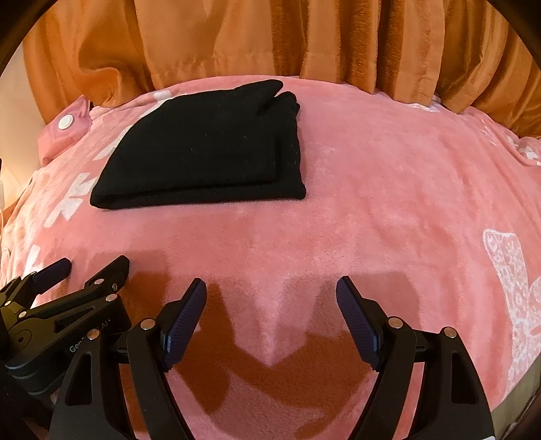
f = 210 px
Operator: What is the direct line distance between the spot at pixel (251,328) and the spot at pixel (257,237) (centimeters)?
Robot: Approximately 6.3 cm
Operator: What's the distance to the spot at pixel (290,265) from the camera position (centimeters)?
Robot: Approximately 13.3 cm
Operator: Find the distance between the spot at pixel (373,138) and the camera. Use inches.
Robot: Approximately 8.8 in
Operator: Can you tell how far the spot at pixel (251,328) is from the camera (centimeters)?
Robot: Approximately 11.1 cm
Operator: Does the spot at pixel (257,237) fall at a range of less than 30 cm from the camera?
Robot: Yes
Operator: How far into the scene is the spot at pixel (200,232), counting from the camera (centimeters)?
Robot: Approximately 15.0 cm
